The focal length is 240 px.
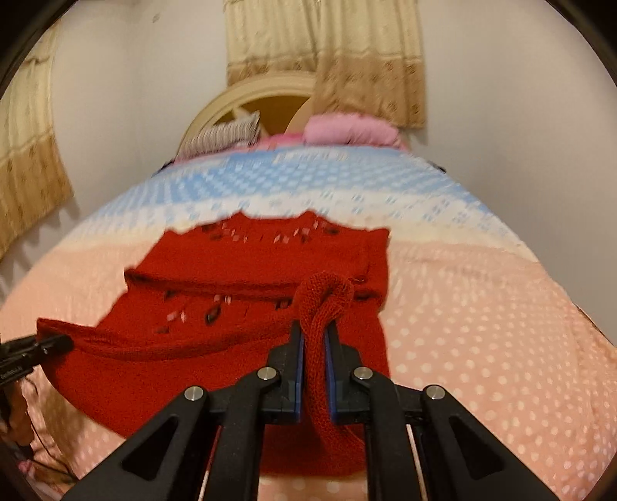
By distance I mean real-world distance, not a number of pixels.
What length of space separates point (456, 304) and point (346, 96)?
5.422 ft

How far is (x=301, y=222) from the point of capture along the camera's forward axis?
0.411m

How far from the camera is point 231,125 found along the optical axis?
1412 mm

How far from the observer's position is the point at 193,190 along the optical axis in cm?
69.4

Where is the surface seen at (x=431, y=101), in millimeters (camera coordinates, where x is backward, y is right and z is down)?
(-1307, 915, -1244)

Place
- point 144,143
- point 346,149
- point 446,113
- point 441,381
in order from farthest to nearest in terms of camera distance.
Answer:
point 144,143, point 446,113, point 346,149, point 441,381

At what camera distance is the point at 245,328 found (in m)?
0.177

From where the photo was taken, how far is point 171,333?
0.721ft

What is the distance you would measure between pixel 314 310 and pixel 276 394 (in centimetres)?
4.8

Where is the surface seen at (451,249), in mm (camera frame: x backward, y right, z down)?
(-334, 227, -26)

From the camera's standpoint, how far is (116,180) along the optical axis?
1.441 meters

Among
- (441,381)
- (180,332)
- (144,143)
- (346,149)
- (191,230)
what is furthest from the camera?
(144,143)

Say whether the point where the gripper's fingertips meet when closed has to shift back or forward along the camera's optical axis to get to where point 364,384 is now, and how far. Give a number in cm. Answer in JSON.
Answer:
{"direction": "back", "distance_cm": 6.3}

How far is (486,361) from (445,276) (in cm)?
13.7

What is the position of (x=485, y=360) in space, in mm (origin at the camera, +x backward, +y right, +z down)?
(-173, 173, 94)

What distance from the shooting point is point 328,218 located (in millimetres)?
422

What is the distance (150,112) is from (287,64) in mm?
1312

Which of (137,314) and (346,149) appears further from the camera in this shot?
(346,149)

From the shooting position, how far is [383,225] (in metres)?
0.396

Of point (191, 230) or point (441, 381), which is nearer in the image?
point (441, 381)

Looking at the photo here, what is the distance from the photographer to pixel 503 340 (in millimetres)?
186

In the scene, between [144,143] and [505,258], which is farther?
[144,143]

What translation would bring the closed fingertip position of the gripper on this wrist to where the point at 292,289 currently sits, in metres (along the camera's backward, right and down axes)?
(-0.136, -0.021, -0.009)

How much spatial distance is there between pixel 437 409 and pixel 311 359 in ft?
0.173

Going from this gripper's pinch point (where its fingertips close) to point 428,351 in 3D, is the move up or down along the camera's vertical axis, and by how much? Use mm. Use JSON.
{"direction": "down", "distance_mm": 45}

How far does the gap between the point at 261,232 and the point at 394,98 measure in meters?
1.601

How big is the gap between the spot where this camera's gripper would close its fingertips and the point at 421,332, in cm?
14.2
